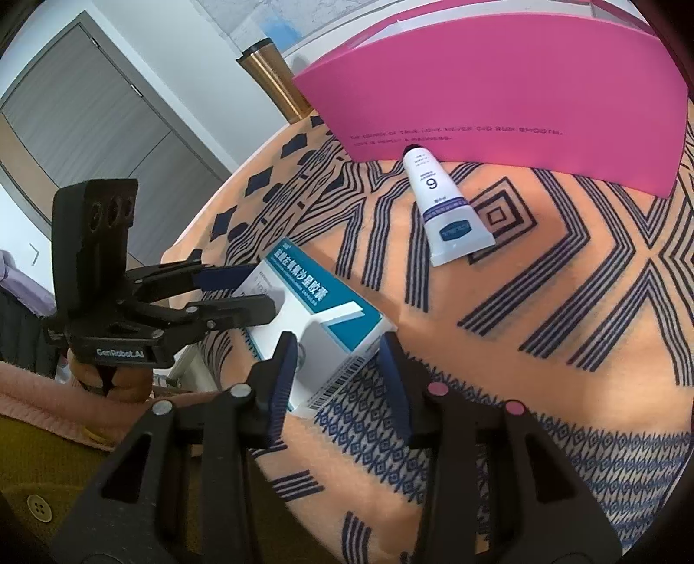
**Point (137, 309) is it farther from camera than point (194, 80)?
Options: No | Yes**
No

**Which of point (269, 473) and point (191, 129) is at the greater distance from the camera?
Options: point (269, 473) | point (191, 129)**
point (191, 129)

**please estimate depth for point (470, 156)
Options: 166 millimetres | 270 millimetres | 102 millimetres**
166 millimetres

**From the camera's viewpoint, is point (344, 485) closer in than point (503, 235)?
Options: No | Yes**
Yes

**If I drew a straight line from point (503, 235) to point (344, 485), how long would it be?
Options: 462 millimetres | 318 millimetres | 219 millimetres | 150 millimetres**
150 millimetres

